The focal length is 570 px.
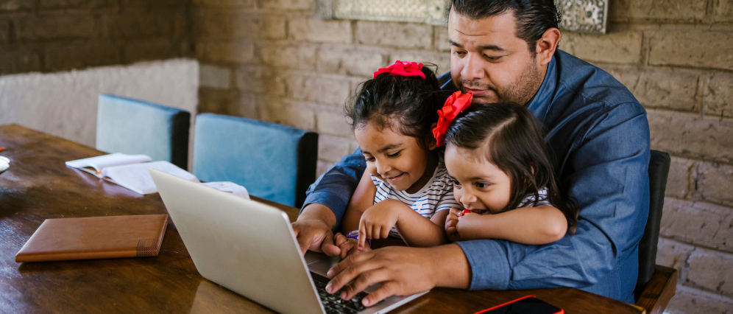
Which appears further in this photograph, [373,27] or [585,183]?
[373,27]

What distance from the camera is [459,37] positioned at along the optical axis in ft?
4.17

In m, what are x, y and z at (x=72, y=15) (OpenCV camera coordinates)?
(-1.41, -0.67, 2.75)

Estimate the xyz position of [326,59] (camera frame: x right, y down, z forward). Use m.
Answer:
(-0.19, -0.47, 2.78)

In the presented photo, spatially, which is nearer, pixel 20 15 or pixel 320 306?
pixel 320 306

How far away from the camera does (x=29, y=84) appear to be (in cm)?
266

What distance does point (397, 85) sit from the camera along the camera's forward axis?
1280mm

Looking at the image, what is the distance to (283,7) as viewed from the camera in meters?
2.89

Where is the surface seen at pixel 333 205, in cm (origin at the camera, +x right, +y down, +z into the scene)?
(-8, 11, 134)

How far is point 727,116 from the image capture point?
1.81m

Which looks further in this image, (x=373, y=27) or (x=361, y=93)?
(x=373, y=27)

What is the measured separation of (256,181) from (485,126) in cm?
91

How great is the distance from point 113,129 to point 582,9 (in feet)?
5.88

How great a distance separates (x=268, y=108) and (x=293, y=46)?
15.2 inches

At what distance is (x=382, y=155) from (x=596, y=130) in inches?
17.4

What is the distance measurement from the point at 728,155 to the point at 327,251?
1433 millimetres

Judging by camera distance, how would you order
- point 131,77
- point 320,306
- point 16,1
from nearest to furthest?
1. point 320,306
2. point 16,1
3. point 131,77

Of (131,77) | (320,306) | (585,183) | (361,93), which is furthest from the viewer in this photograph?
(131,77)

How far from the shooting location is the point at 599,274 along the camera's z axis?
1.03 metres

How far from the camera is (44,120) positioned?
9.07 ft

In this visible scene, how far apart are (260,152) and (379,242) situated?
689 mm

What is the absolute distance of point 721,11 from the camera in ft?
5.74

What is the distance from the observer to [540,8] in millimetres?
1286
